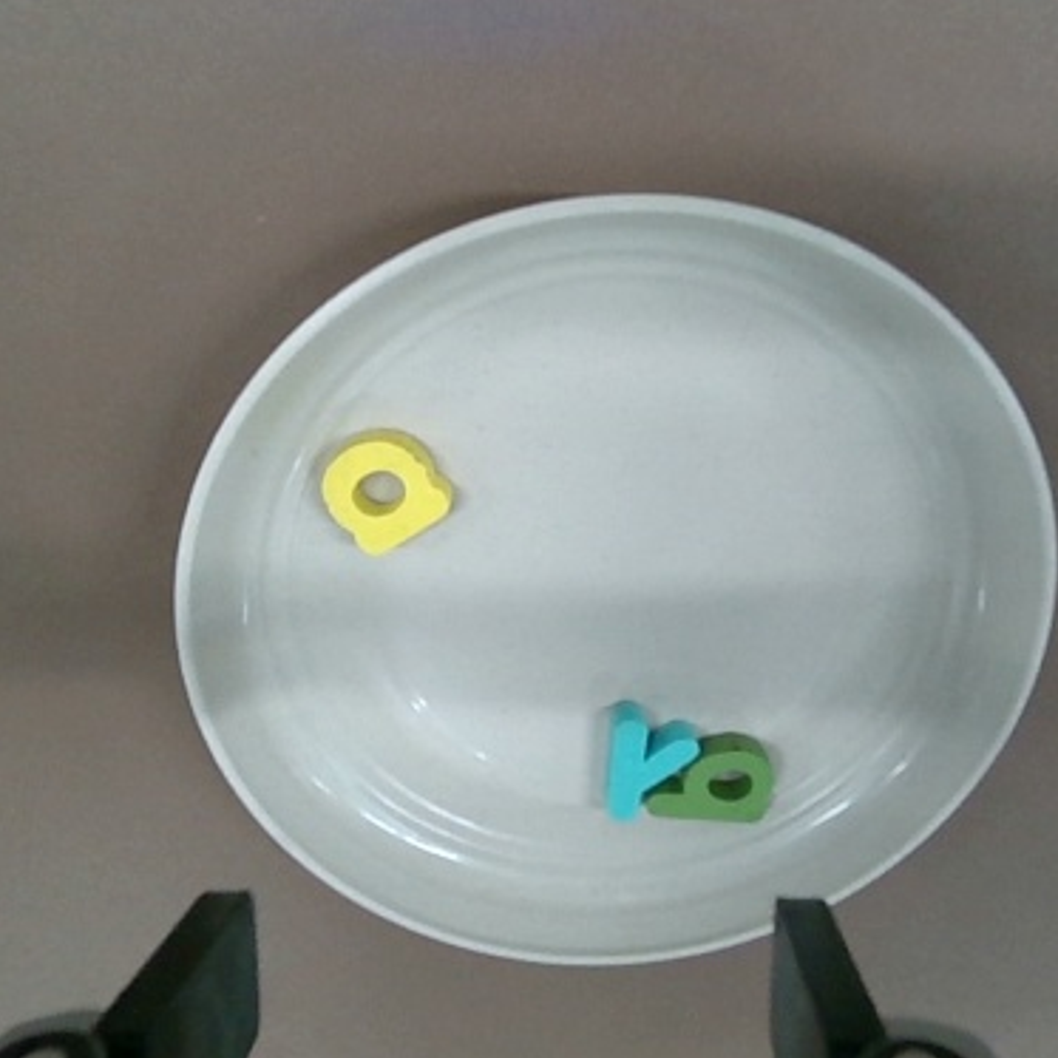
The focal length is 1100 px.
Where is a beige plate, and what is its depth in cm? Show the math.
Pixel: (648, 395)
Edges: (177, 581), (1056, 581)
Apparent span = 1056 - 177 = 879 px
True span ~ 19.5 cm
Depth = focal length * true span / apparent span = 1100 * 19.5 / 879 = 24.4 cm
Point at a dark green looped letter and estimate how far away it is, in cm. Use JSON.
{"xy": [719, 781], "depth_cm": 29.3}
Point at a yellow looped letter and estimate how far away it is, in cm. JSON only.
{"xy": [390, 492], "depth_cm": 25.0}
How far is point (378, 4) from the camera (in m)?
0.21
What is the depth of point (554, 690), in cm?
27.9
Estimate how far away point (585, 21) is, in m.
0.21
